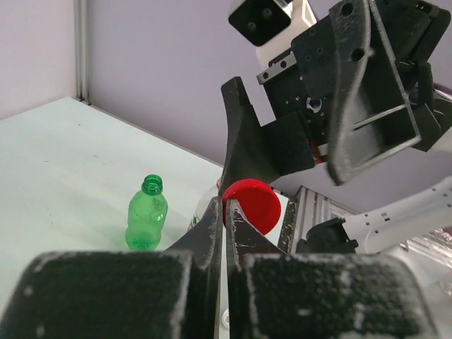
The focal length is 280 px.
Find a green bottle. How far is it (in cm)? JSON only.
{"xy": [148, 206], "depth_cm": 42.2}
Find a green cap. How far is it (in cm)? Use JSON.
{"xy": [152, 183], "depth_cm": 41.5}
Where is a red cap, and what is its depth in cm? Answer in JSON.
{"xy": [259, 203], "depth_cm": 14.8}
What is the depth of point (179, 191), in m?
0.644
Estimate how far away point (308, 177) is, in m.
0.795
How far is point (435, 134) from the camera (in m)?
0.279
